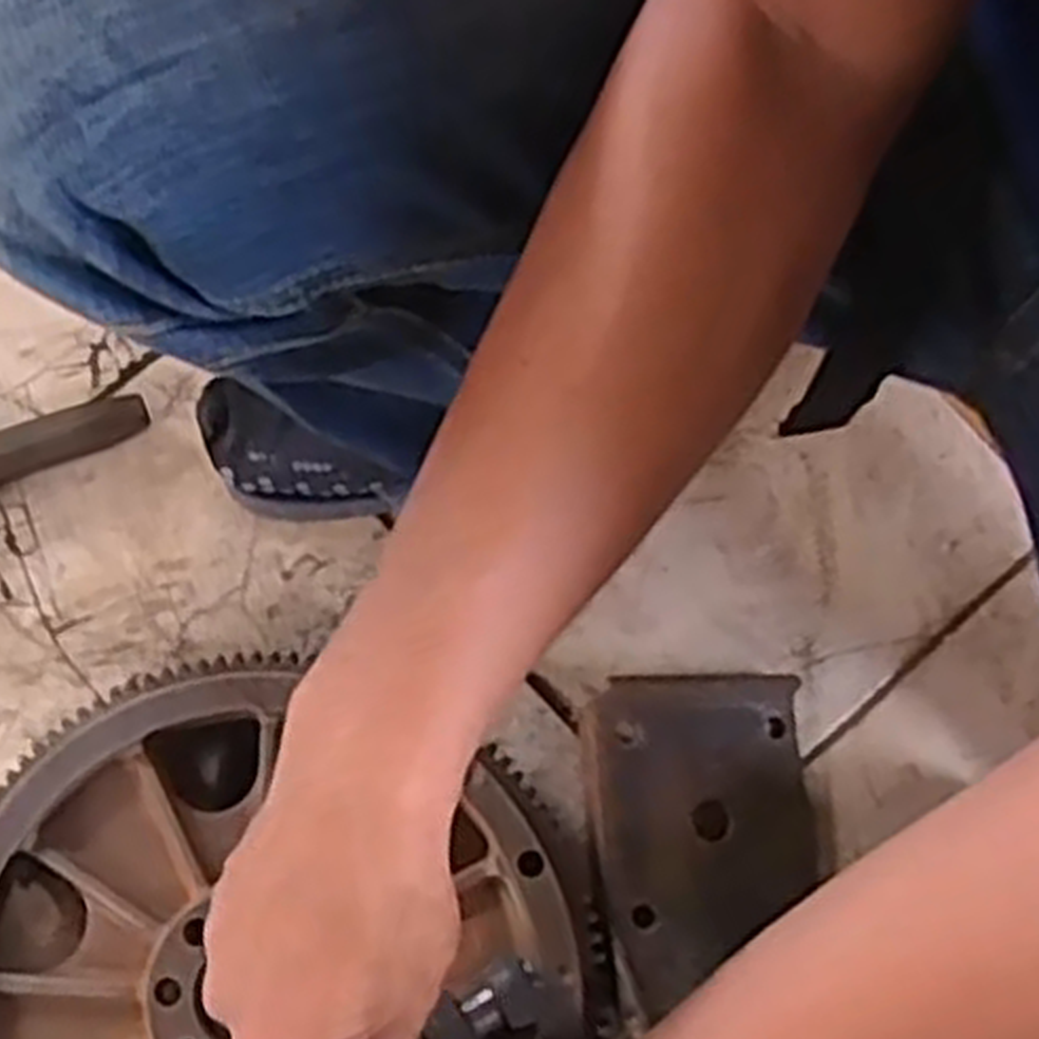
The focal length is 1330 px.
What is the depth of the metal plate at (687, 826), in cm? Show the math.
Opposite edges: (614, 677), (660, 1019)
Actual span ~ 17.0 cm
Apparent span = sqrt((660 - 614)**2 + (1019 - 677)**2) = 345 px
Depth = focal length * actual span / apparent span = 1330 * 17.0 / 345 = 65.5 cm
